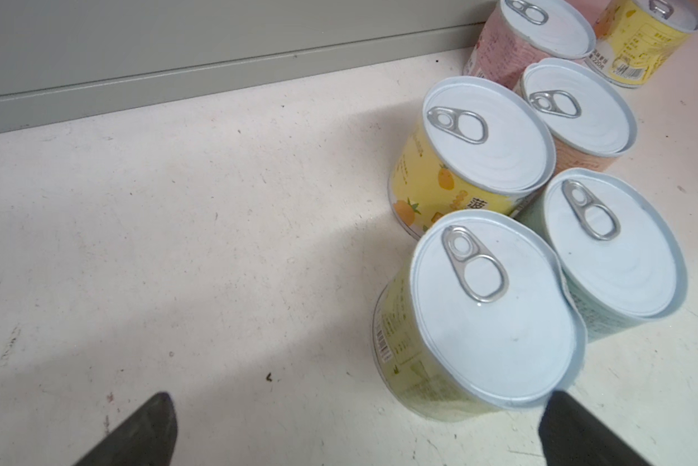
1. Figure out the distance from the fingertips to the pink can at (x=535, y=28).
approximately 27.0 centimeters
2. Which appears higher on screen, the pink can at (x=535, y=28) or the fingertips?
the pink can at (x=535, y=28)
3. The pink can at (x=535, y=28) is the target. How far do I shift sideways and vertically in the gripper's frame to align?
right: 12.9 centimeters / up: 7.2 centimeters
